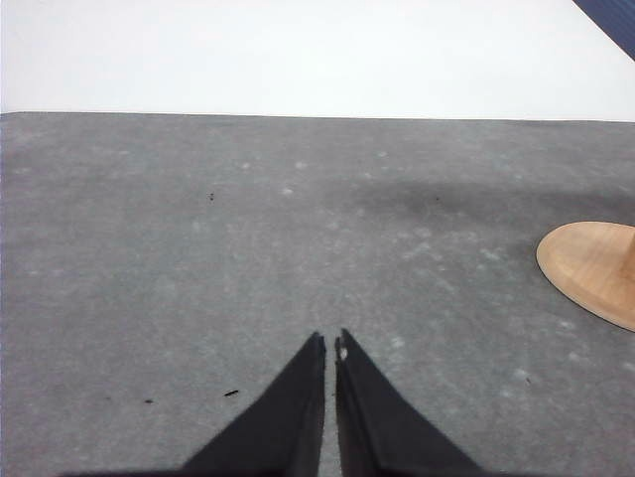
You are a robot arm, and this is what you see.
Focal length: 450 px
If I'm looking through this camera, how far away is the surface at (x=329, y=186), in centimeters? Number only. 49.8
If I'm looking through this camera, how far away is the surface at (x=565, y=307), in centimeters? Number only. 33.7
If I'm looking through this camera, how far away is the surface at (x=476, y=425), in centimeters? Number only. 24.6
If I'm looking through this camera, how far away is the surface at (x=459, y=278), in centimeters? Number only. 36.2
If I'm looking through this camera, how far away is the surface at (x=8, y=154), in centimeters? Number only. 52.3
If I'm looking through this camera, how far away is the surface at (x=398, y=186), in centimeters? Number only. 50.7
